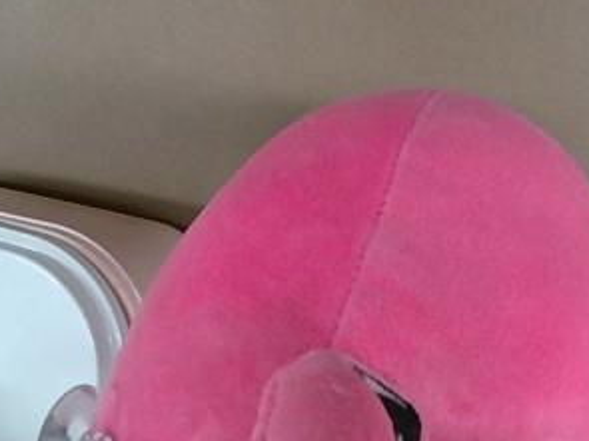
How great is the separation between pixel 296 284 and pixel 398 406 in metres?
0.04

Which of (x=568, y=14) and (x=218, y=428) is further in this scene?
(x=568, y=14)

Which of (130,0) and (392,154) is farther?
(130,0)

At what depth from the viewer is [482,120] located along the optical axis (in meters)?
0.23

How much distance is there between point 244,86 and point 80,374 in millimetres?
202

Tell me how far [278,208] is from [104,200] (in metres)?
0.36

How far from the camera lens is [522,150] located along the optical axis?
21.7 centimetres

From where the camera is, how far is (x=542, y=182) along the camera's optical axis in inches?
8.17

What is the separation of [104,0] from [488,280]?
39.4 centimetres

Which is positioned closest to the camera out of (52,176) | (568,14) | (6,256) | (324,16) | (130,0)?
(6,256)

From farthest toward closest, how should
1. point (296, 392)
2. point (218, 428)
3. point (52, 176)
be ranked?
point (52, 176), point (218, 428), point (296, 392)

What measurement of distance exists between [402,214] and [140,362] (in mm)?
72

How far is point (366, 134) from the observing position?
0.21 m

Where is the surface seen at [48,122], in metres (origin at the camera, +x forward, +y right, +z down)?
(0.537, -0.160, -0.064)

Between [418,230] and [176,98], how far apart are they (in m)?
0.34

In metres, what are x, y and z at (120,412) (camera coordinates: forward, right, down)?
(0.182, -0.040, 0.045)

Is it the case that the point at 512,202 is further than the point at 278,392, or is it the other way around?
the point at 512,202

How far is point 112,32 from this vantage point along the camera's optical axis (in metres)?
0.51

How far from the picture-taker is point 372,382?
158 mm

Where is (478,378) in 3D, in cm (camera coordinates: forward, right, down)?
(16.9, 4.1, 3.6)

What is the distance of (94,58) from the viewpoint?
51.8cm

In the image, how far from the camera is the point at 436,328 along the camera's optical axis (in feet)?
0.57

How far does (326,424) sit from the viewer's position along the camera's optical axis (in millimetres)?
137
